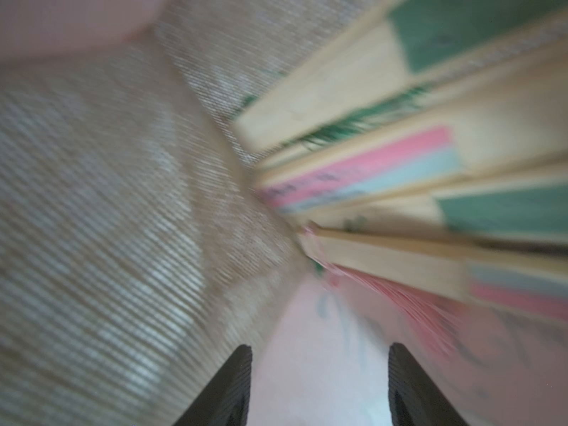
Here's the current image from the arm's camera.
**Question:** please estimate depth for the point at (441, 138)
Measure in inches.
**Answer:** 3.6 in

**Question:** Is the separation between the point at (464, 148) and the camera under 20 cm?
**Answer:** Yes

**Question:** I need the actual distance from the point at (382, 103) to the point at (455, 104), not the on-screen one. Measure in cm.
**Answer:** 2.6 cm

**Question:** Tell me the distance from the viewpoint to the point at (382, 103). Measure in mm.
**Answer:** 97 mm

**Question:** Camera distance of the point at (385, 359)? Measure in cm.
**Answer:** 15.0 cm

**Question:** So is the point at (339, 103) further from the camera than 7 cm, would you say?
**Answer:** Yes

